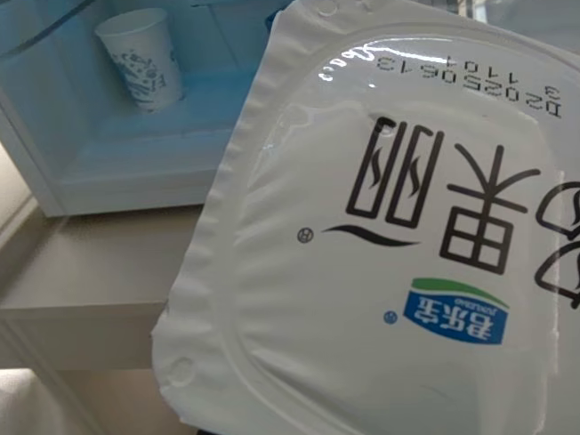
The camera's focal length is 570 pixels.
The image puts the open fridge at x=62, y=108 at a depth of sixty centimetres.
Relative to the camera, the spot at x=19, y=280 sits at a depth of fifty-six centimetres.
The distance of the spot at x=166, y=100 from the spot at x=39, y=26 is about fourteen centimetres.
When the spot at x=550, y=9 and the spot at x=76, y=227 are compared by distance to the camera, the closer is the spot at x=76, y=227.
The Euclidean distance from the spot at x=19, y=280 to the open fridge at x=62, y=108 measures seventeen centimetres.
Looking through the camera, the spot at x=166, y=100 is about sixty-five centimetres away.
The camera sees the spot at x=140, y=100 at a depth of sixty-five centimetres.
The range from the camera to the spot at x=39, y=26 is fifty-seven centimetres.
